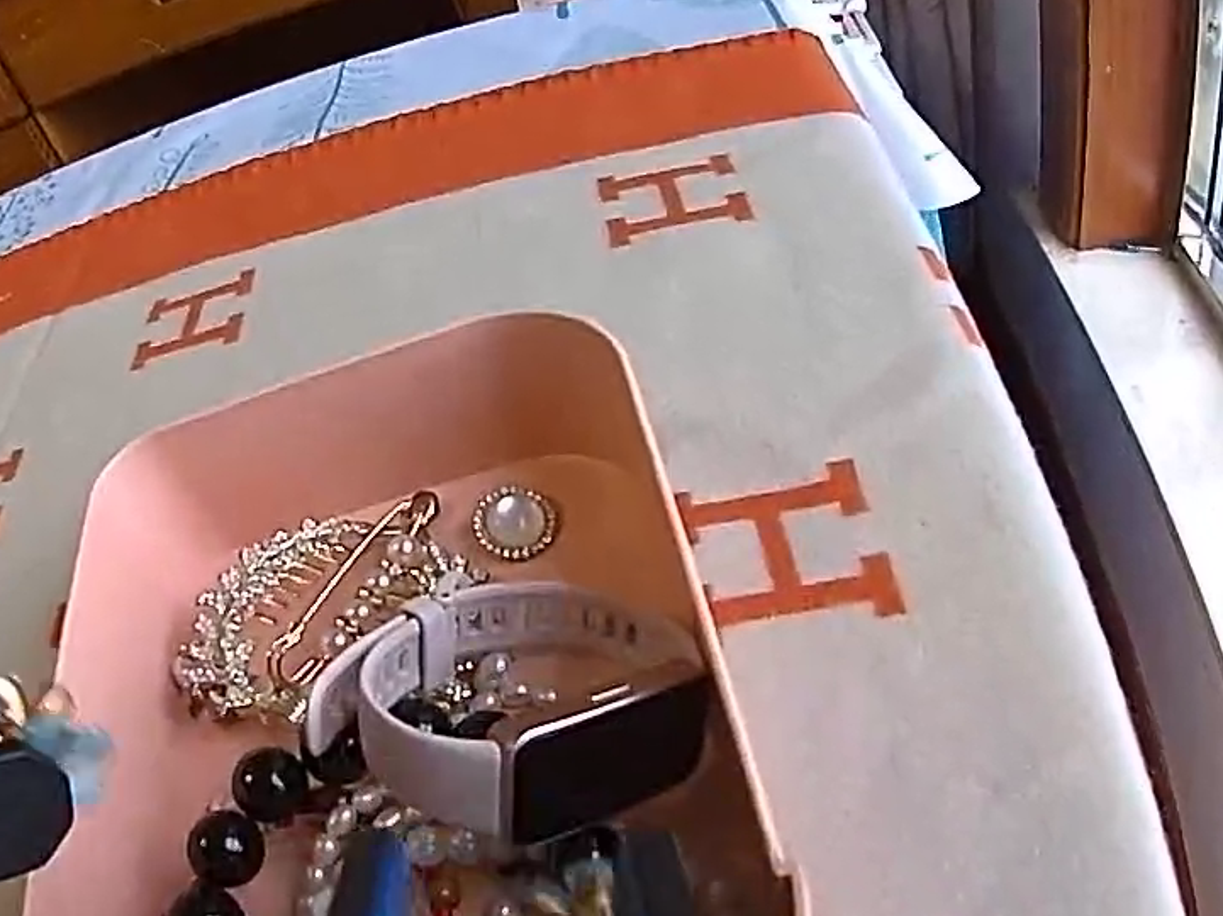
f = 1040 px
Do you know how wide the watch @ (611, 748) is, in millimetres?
I'd put it at 67 mm.
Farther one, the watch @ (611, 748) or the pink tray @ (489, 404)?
It would be the pink tray.
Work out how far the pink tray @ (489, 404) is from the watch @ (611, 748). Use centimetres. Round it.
roughly 11 cm
